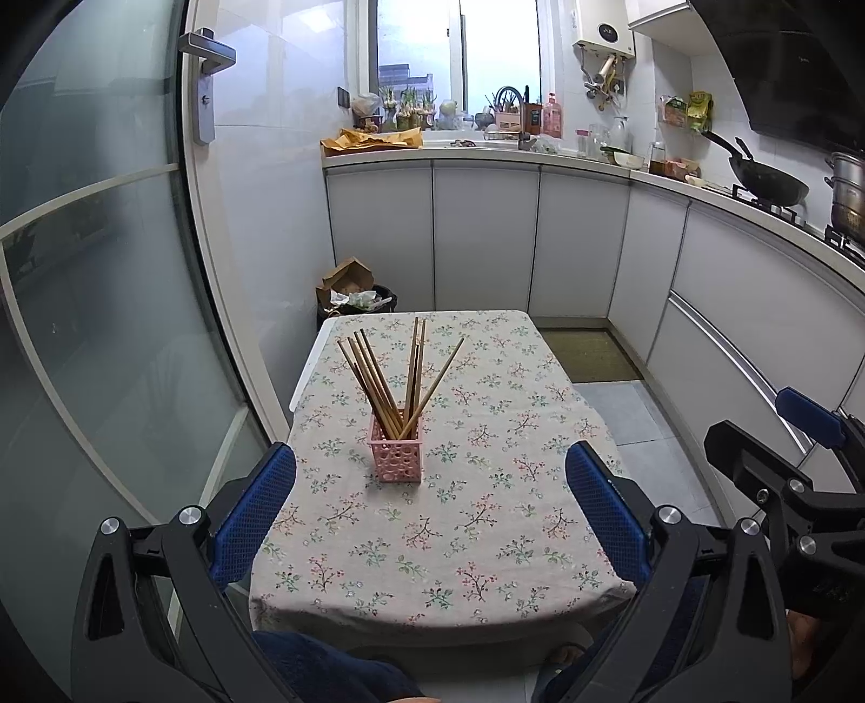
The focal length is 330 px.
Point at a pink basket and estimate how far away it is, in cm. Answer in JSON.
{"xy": [398, 459], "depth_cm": 47.3}
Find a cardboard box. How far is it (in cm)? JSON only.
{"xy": [350, 277], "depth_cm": 118.5}
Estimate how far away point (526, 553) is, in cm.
39.0
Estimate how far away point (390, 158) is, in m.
1.037
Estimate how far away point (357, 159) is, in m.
1.036
